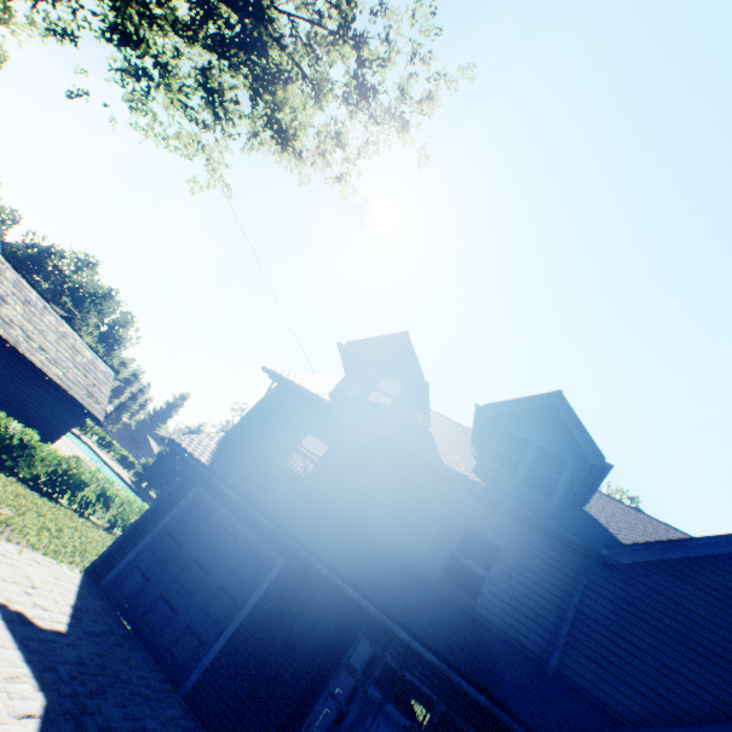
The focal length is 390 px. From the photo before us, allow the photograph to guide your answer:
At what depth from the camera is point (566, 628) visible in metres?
7.37

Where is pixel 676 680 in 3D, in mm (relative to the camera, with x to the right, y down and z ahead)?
(5534, 5611, 6751)

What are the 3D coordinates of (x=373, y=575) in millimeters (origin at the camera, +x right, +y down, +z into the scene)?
(160, 4291, 7882)

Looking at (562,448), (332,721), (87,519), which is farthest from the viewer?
(87,519)

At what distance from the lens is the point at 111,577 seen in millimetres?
9432

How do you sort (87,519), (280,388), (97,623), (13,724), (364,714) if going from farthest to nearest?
(87,519), (280,388), (97,623), (364,714), (13,724)

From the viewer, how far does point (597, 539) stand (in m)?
8.59

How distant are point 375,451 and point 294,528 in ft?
10.1

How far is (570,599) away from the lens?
777 cm

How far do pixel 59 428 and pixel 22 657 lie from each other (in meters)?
17.5

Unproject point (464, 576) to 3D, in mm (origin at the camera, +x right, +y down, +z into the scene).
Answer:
(3845, 8259, 15008)

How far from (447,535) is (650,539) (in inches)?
237

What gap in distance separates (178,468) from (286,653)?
2173 inches

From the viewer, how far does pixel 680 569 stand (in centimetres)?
782

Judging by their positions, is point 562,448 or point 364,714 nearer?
point 364,714

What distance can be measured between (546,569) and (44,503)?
1644 centimetres

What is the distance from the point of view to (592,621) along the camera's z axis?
7.48 metres

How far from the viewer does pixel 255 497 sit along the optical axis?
9045 millimetres

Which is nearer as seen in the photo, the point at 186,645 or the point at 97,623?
the point at 97,623

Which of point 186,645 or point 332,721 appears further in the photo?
point 332,721

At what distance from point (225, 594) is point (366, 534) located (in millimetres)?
3418

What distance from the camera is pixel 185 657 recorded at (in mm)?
8168

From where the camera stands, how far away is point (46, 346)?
717 inches
